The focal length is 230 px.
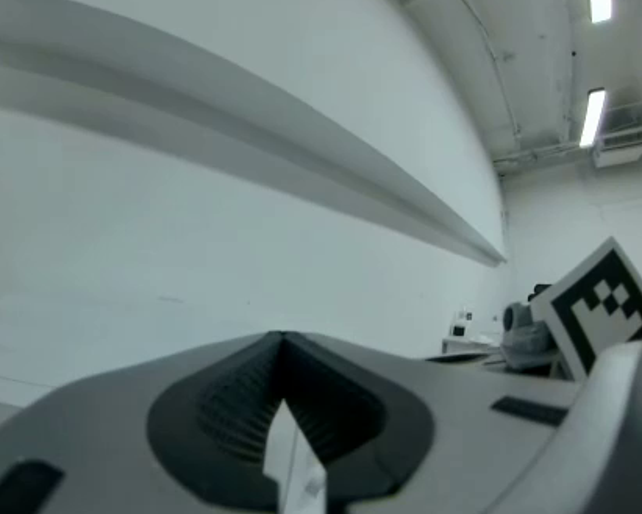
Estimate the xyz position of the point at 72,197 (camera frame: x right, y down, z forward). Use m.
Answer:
(-0.425, -0.086, 0.265)

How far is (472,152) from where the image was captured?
70.78 inches

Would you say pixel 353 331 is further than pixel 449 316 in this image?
No

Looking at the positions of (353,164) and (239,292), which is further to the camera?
(353,164)

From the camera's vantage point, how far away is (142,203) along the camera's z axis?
1.175 ft

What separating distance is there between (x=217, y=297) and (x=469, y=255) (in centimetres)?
230.1

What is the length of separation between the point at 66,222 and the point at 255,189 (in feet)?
1.325

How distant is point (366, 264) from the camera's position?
2.819 feet

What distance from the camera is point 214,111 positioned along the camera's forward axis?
1.464 ft

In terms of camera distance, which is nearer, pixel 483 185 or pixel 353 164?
pixel 353 164

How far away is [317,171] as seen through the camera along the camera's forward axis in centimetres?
69.0

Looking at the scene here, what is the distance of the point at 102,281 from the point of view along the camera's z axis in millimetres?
312

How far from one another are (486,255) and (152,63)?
354.5 cm

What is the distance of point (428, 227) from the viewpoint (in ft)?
4.391

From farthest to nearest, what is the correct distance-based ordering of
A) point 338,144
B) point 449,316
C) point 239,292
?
1. point 449,316
2. point 338,144
3. point 239,292

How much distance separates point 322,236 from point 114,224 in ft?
1.737

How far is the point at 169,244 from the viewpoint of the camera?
1.311ft

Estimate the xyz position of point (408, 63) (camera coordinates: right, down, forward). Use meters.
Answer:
(0.473, -0.936, 0.917)

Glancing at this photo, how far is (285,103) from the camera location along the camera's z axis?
440 millimetres

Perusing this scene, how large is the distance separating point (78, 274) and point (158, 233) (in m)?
0.164

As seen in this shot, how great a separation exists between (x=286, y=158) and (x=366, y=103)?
0.289m

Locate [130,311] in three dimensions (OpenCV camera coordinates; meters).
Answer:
(-0.339, 0.113, 0.348)

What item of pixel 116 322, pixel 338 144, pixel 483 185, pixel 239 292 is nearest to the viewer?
pixel 116 322
